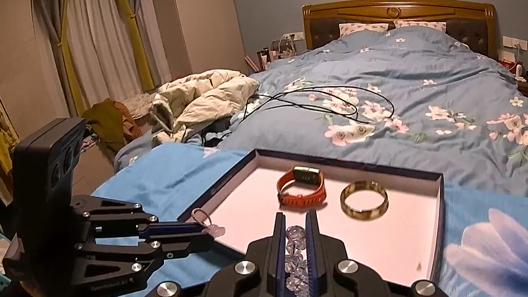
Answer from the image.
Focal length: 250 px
Q1. Could you tell me the width of the orange watch seen at (304, 175)?
A1. I'd say 7 centimetres.

Q2. Does the wooden headboard seen at (470, 21) or the orange watch seen at (304, 175) sit farther from the camera?
A2. The wooden headboard, it's more distant.

